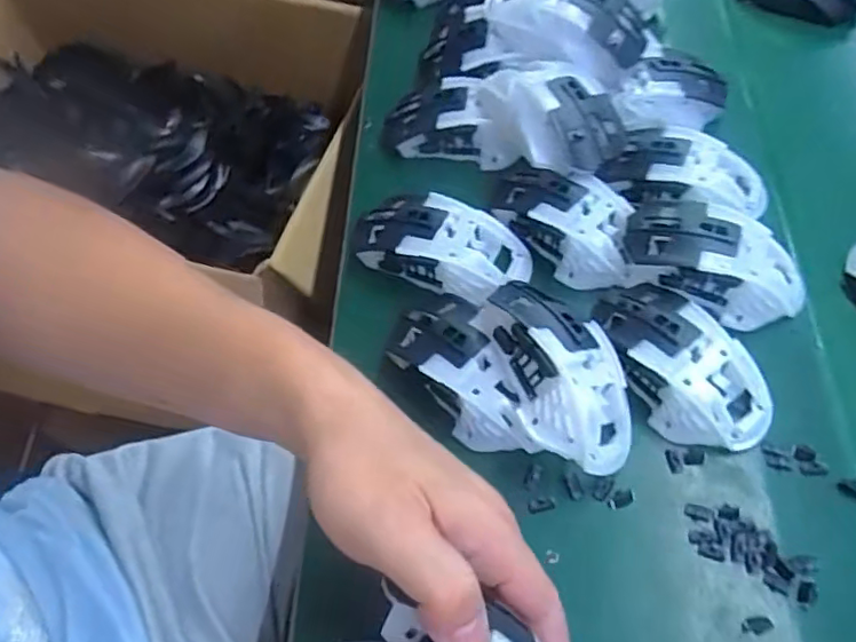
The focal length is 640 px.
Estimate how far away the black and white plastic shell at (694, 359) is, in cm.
36.5
